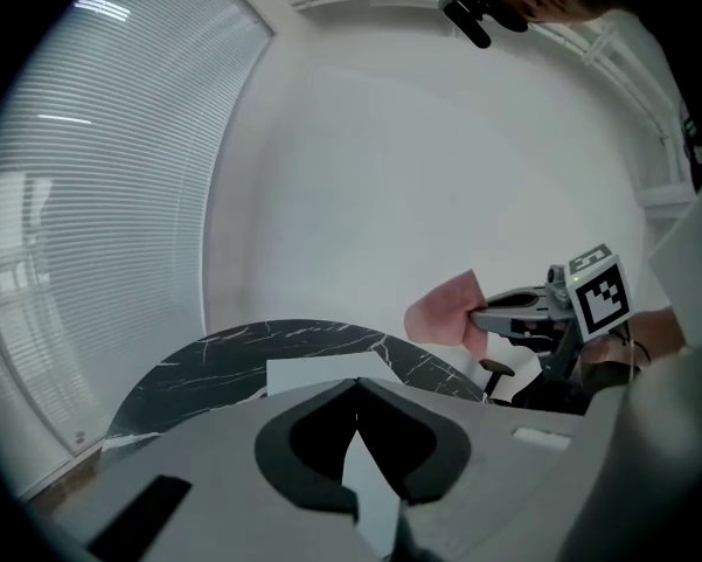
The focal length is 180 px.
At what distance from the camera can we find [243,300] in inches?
45.62

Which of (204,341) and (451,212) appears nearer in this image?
(204,341)

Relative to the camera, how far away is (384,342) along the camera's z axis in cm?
56.4

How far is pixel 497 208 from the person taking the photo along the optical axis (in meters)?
0.656

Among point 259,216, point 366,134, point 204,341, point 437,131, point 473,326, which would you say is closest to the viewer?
point 473,326

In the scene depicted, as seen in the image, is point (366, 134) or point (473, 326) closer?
point (473, 326)

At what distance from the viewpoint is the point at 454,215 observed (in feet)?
2.374

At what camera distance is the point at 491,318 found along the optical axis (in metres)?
0.180

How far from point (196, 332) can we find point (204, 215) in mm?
689

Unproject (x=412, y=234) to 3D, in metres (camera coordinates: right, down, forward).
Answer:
(0.291, -0.224, 0.794)

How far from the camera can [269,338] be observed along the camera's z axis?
45.4 cm

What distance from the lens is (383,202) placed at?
0.812 m

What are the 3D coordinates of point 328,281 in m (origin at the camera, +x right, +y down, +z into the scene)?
(-0.121, 0.000, 0.954)

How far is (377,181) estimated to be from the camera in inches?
31.62

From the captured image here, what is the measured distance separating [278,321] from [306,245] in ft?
1.730

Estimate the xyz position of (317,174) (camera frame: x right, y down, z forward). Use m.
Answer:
(-0.188, -0.585, 0.885)

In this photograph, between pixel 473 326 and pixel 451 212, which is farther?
pixel 451 212

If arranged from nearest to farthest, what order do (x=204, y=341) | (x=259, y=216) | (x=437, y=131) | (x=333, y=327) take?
(x=204, y=341) → (x=333, y=327) → (x=437, y=131) → (x=259, y=216)

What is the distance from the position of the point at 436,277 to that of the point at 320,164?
854mm

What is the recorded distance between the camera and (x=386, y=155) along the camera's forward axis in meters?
0.769

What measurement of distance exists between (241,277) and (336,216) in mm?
774

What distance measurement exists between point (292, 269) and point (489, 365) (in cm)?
115.9

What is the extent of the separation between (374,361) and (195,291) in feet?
3.480
